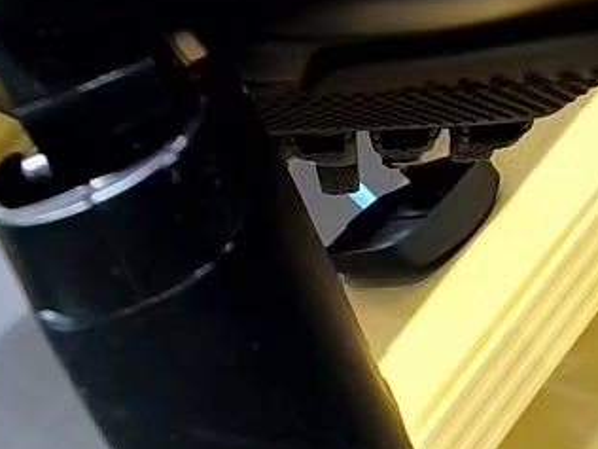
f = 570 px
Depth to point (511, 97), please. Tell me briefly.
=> The range from the camera to point (511, 97) is 7.2 cm.
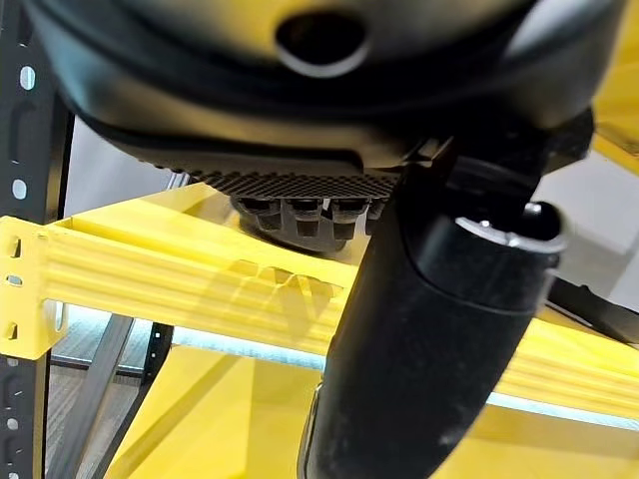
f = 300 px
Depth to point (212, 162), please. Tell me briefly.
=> The range from the camera to point (212, 162) is 6.7 cm.
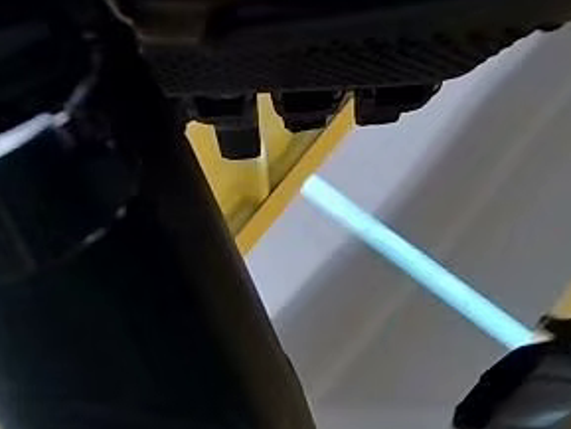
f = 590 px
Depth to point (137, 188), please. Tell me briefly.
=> The range from the camera to point (137, 188) is 5.8 cm.
